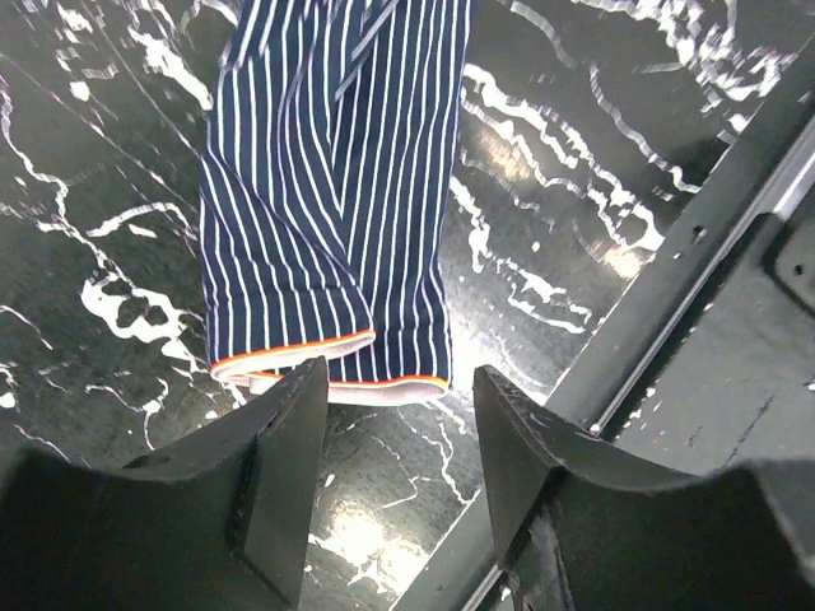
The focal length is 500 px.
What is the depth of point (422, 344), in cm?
20.7
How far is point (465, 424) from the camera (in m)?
0.24
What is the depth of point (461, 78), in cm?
23.5
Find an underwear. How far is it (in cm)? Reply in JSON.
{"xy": [326, 158], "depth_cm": 20.8}
